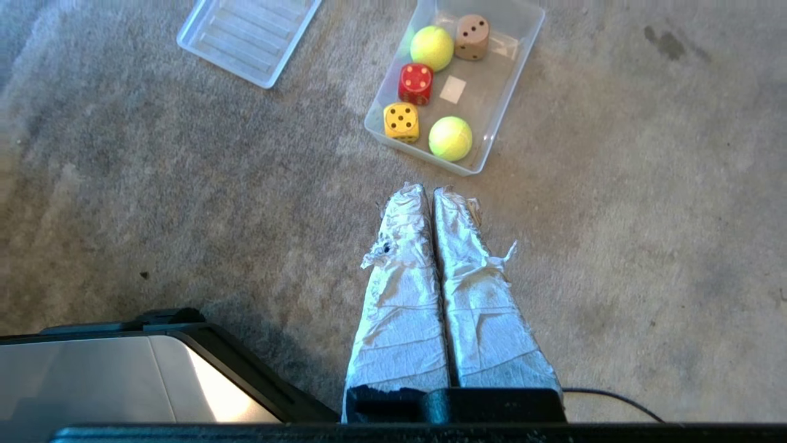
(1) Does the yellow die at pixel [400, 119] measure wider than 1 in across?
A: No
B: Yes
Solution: B
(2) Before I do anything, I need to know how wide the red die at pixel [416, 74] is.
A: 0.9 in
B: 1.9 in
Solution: B
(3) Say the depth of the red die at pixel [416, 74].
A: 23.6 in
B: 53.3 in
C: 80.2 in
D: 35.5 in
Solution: A
